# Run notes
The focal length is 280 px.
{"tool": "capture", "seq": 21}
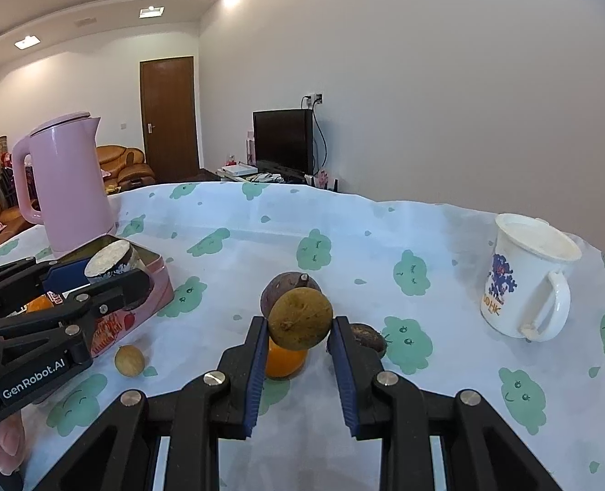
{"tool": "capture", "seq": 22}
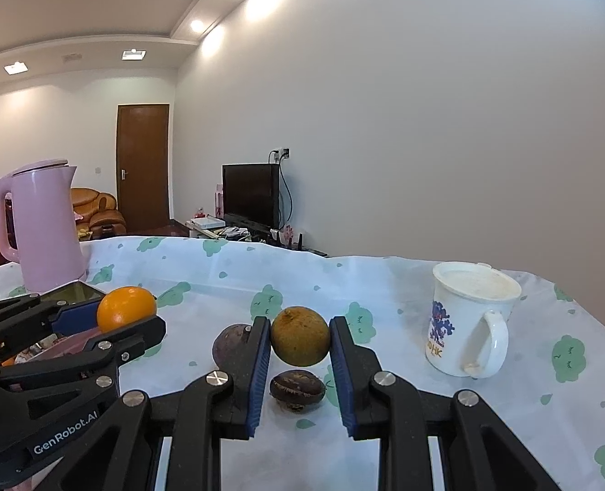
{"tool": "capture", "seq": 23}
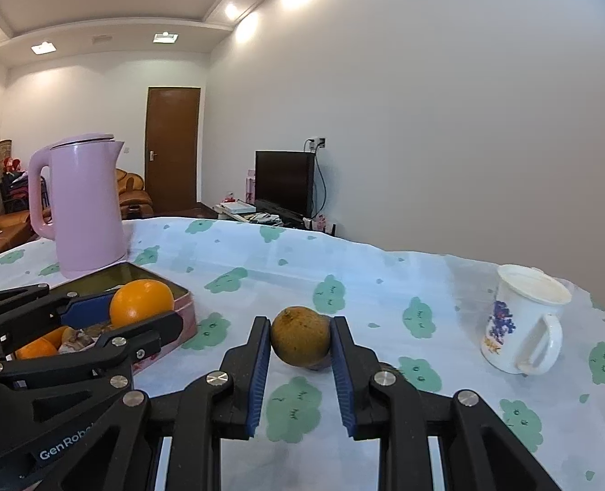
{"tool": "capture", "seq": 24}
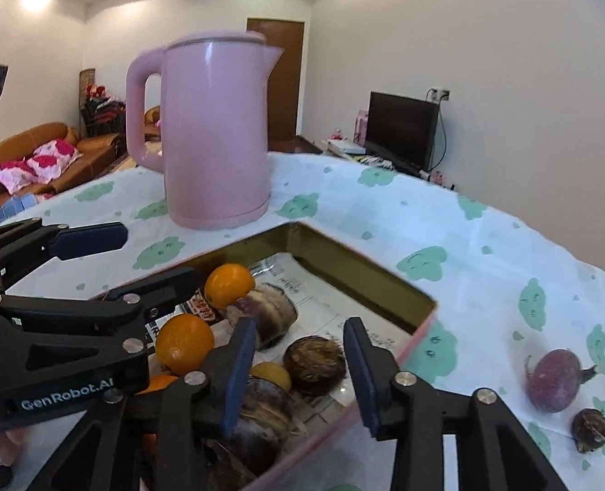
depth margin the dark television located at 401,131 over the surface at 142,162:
1.38 m
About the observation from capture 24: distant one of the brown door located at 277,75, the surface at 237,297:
the brown door located at 277,75
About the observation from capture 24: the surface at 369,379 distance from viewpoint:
0.08 m
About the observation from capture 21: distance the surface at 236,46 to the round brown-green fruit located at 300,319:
3.24 m
